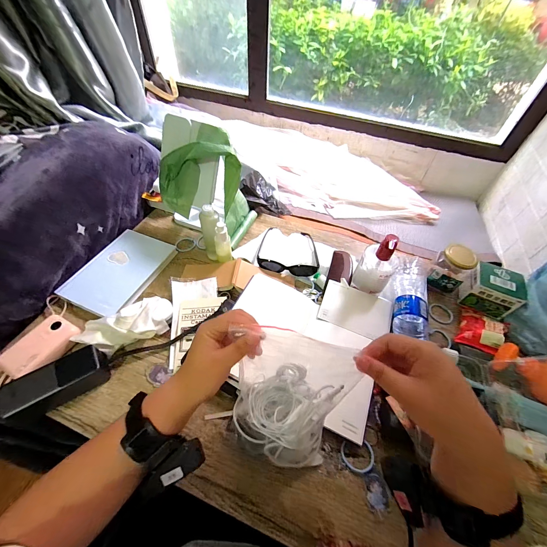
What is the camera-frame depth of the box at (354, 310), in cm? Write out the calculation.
Opposite edges: (322, 299), (390, 324)
Real size across the line of sight ≈ 14.7 cm
Size in pixels = √((390 − 322)² + (324 − 299)²) = 72 px
Focal length ≈ 260 px
Distance from the camera = focal length × real size / size in pixels = 260 × 14.7 / 72 = 53.1 cm
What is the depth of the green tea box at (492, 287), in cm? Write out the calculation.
Opposite edges: (466, 279), (525, 302)
Real size across the line of sight ≈ 13.7 cm
Size in pixels = √((525 − 466)² + (302 − 279)²) = 63 px
Distance from the camera = focal length × real size / size in pixels = 260 × 13.7 / 63 = 56.5 cm
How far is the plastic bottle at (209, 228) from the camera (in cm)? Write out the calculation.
Opposite edges: (206, 204), (216, 260)
Real size across the line of sight ≈ 12.5 cm
Size in pixels = √((216 − 206)² + (260 − 204)²) = 57 px
Distance from the camera = focal length × real size / size in pixels = 260 × 12.5 / 57 = 57.0 cm
